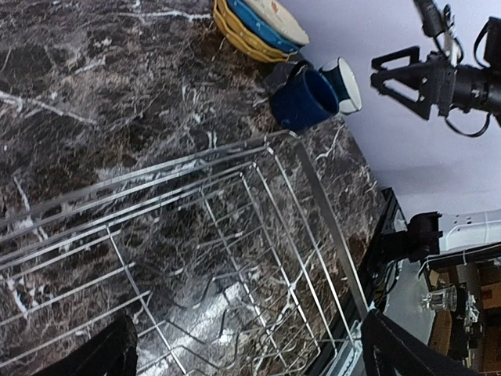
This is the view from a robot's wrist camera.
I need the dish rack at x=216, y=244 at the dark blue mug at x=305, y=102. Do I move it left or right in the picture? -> right
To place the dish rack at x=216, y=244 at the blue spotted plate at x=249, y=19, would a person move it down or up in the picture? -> up
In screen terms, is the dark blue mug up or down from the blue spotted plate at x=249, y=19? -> down
